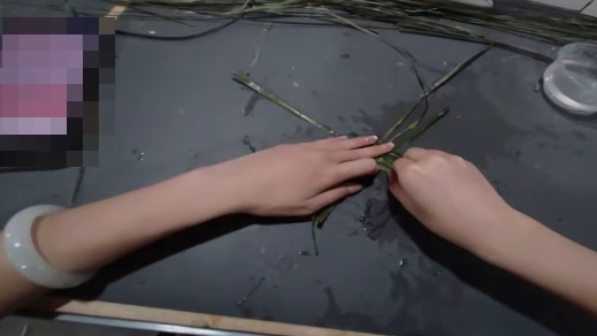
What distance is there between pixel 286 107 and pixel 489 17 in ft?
1.16

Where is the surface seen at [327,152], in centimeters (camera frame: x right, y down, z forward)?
(2.5, -1.7, 30.5)

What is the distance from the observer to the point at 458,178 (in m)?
0.24

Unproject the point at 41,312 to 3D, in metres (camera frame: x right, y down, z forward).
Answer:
(-0.162, 0.119, 0.285)

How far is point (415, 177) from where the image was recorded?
250 millimetres

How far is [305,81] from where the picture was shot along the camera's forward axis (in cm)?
37.8

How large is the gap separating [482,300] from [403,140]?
0.18 m

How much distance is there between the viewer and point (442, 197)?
9.64 inches

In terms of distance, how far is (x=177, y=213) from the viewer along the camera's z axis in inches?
10.42

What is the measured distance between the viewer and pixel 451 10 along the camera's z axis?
0.44m

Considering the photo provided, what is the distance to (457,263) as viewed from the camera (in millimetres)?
302

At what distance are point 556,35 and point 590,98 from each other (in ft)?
0.50

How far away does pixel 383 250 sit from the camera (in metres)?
0.31

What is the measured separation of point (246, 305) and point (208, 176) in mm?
123

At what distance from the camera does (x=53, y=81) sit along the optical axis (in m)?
0.34

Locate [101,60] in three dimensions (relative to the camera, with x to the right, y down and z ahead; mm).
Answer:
(-186, -138, 363)
